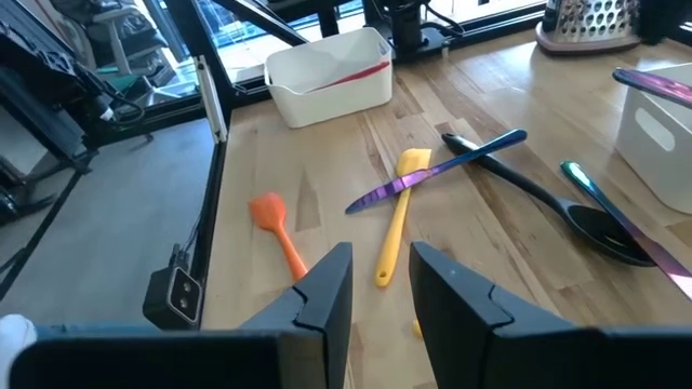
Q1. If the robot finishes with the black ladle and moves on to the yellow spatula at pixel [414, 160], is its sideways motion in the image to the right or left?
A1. left

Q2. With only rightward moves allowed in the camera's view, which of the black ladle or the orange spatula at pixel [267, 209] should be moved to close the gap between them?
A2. the orange spatula

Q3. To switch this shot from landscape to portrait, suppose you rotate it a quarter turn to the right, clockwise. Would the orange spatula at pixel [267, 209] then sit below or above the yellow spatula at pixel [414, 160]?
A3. above

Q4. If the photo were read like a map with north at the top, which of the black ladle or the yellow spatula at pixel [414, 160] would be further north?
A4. the yellow spatula

